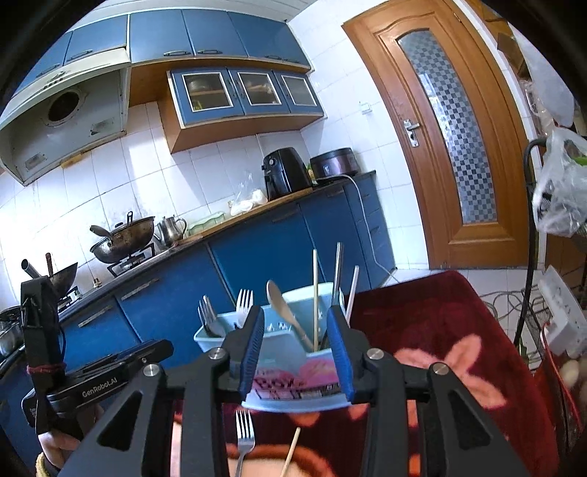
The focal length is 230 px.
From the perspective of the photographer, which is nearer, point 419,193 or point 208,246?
point 208,246

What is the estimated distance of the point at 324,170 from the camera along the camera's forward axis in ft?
4.64

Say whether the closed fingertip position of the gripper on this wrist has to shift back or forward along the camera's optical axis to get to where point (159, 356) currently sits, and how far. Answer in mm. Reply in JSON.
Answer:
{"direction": "forward", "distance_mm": 43}

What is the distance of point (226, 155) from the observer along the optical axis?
131.1cm

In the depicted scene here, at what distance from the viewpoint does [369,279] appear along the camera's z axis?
1.40 m

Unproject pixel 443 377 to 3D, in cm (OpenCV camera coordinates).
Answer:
(5.5, 4.5, 6.0)

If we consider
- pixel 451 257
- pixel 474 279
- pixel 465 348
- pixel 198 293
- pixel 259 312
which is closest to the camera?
pixel 259 312

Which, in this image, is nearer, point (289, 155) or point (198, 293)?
point (198, 293)

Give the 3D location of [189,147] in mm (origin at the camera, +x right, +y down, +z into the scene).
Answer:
(-633, -649, 1147)

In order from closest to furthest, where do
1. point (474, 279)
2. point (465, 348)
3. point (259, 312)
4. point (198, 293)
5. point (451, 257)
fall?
point (259, 312)
point (465, 348)
point (198, 293)
point (474, 279)
point (451, 257)

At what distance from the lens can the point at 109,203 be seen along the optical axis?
870 mm

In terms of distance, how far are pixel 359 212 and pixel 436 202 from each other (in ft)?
1.73

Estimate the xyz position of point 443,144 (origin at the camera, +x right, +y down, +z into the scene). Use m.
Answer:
(0.883, -0.655, 1.005)

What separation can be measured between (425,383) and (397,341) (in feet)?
0.94

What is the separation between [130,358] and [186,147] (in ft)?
4.32

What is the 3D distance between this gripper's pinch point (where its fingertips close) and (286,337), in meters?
0.10

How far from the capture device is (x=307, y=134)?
169.2 cm

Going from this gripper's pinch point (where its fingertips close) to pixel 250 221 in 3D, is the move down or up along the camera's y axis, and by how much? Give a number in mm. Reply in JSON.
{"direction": "up", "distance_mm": 168}

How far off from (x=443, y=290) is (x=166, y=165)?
1.38 metres

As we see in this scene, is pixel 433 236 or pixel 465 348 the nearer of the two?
pixel 465 348

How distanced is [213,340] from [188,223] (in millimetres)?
1092

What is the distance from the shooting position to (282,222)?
3.164 ft

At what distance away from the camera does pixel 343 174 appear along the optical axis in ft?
4.33

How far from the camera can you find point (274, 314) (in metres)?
0.28

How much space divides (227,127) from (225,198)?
44.1cm

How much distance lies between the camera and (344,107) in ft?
4.45

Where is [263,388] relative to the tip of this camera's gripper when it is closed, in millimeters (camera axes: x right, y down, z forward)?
(-40, 132, 118)
